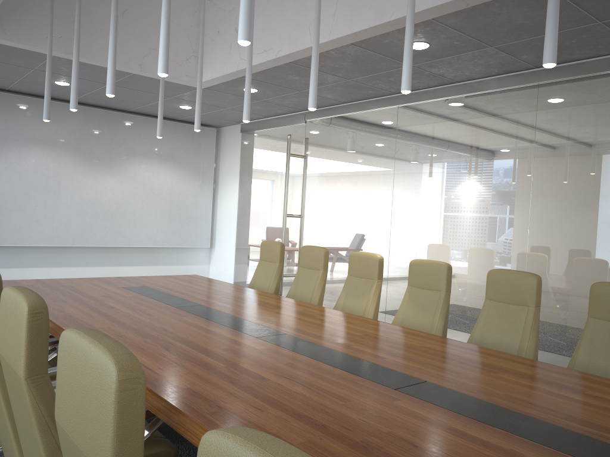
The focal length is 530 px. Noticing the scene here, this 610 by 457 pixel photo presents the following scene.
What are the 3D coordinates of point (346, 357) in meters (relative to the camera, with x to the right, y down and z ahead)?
(0.25, 0.78, 3.18)

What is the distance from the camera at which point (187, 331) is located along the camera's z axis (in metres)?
3.63

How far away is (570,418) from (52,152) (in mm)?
8856

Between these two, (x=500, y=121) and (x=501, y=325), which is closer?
(x=501, y=325)

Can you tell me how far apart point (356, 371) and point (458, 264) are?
3.99 meters

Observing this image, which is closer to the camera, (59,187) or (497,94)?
(497,94)

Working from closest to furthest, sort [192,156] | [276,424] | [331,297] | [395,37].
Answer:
[276,424] < [395,37] < [331,297] < [192,156]

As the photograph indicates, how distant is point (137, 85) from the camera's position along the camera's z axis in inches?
304

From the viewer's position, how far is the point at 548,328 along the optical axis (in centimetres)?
566

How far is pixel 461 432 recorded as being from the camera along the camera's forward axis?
214cm

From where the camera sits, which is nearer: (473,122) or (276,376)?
(276,376)

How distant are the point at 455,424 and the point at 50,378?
307 centimetres

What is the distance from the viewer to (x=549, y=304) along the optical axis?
5652 mm

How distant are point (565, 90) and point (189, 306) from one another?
14.6 feet

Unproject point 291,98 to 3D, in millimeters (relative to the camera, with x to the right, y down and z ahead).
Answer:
(-211, -1966, 7978)

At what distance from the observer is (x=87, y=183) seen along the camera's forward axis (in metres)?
9.38

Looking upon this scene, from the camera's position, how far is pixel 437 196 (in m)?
6.80

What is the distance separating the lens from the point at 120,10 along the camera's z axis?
662cm

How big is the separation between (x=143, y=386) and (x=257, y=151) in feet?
29.6

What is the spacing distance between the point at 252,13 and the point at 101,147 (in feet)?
17.7

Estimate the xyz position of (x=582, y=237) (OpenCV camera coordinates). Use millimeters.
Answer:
(2843, 89, 5416)

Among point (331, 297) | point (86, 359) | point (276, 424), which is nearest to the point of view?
point (86, 359)

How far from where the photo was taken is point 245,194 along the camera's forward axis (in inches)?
403
